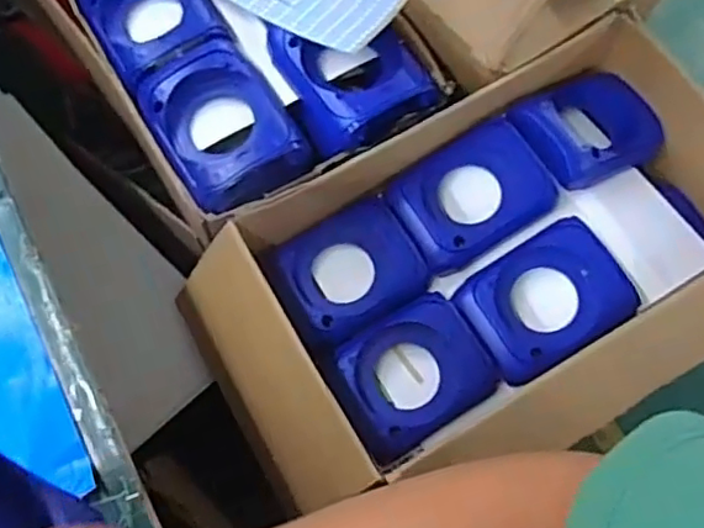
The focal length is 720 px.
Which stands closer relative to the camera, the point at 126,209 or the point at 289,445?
the point at 289,445

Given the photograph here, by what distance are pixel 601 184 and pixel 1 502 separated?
96.1 cm

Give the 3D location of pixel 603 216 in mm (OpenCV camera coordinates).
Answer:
(382, -72, 1089)

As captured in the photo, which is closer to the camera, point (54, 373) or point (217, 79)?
point (54, 373)

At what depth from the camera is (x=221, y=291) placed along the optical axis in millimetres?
974

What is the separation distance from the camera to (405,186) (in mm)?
1066

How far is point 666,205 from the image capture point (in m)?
1.090

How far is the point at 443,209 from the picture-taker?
107.7 centimetres

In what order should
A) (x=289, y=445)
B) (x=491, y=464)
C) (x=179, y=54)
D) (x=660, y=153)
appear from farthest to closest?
(x=660, y=153)
(x=179, y=54)
(x=289, y=445)
(x=491, y=464)

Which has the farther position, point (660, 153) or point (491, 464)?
point (660, 153)

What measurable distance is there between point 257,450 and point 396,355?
23.6 cm

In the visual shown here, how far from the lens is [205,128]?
0.985 metres

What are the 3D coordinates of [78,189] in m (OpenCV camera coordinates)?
(-0.406, -0.111, 1.061)

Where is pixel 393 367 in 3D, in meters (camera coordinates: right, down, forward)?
(0.060, 0.148, 1.028)

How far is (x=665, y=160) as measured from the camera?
1149 millimetres

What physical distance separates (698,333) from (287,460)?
605 mm

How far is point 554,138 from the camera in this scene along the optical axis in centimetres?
105.4

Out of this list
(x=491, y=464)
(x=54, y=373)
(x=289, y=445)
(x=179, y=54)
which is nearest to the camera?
(x=491, y=464)

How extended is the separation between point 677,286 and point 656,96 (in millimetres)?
300

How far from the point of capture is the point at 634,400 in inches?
40.15

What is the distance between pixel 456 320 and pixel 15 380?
58.2cm

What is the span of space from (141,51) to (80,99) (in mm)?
612

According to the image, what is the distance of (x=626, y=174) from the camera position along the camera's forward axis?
1120mm
